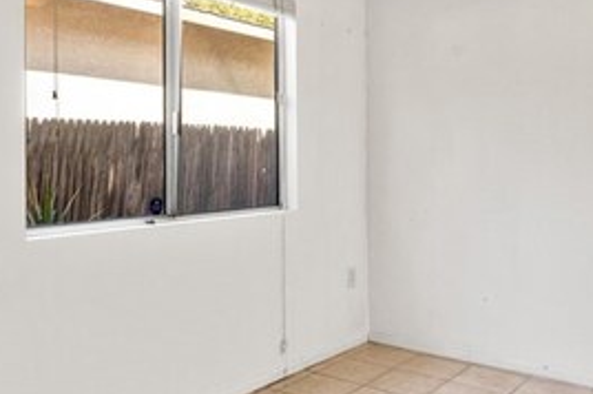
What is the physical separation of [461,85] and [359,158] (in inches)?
32.0

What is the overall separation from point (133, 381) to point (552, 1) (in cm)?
294

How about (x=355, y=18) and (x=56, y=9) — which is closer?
(x=56, y=9)

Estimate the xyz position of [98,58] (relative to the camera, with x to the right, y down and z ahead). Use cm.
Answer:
(-88, -62, 274)

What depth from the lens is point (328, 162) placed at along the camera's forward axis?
3.86 m

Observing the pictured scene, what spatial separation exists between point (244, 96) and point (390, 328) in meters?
1.84

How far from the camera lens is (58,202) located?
2599 mm

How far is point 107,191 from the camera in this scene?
9.14ft

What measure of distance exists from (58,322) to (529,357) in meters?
2.56

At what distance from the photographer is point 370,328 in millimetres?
4254

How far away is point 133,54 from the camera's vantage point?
289 centimetres

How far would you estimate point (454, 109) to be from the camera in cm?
378

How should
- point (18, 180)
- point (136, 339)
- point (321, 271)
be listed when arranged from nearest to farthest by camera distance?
point (18, 180) → point (136, 339) → point (321, 271)

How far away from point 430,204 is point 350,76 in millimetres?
980

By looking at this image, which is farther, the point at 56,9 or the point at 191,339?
the point at 191,339

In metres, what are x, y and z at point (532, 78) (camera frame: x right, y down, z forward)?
(1.35, -0.68, 3.49)

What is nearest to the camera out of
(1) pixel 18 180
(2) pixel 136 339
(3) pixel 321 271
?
(1) pixel 18 180

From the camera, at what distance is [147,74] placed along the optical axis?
2.95 metres

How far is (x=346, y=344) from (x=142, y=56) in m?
2.23

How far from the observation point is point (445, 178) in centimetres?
384

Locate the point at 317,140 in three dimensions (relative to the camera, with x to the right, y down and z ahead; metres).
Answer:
(0.13, -0.35, 3.77)

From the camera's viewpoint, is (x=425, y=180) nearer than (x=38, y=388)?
No

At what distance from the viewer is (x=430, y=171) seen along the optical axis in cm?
390
